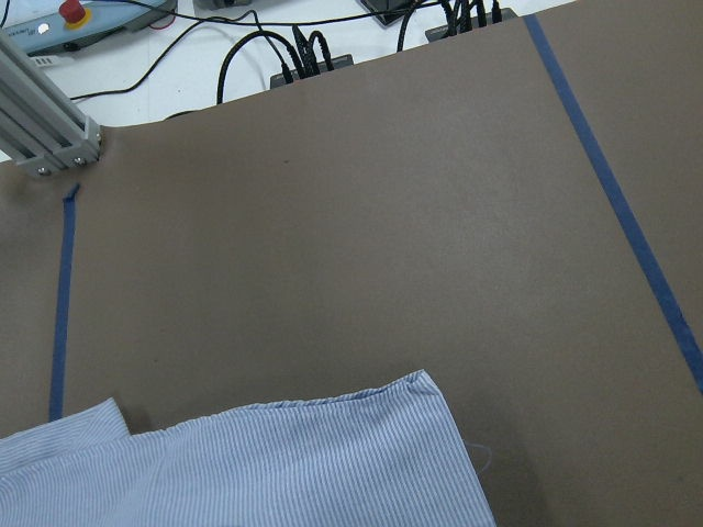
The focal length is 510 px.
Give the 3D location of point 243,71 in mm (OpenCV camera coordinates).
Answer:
(-129, -224, 597)

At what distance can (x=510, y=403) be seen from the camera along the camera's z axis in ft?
0.96

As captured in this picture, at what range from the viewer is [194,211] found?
0.39m

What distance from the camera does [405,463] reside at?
27.6 cm

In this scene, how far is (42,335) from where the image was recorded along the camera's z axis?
37.1cm

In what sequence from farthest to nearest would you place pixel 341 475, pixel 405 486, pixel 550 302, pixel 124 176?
pixel 124 176 → pixel 550 302 → pixel 341 475 → pixel 405 486

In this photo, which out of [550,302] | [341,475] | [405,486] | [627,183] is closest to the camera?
[405,486]

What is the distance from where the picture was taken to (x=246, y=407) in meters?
0.32

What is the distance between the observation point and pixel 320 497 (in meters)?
0.29

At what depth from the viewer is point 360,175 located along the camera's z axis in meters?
0.38

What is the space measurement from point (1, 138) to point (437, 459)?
15.45 inches

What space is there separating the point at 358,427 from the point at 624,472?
14.5 cm

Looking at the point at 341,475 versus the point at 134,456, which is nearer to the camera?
the point at 341,475

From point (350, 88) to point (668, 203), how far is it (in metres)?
0.25

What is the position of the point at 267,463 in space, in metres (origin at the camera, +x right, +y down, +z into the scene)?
(-0.051, 0.120, 0.302)

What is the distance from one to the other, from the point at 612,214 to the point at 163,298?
312 mm

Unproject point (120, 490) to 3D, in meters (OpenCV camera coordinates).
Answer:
(-0.143, 0.141, 0.312)

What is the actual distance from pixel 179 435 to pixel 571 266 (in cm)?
26.8

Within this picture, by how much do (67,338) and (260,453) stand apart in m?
0.17

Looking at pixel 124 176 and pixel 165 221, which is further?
pixel 124 176

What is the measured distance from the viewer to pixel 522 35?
0.41m

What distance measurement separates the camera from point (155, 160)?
1.383 ft

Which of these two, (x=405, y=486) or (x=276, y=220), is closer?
(x=405, y=486)
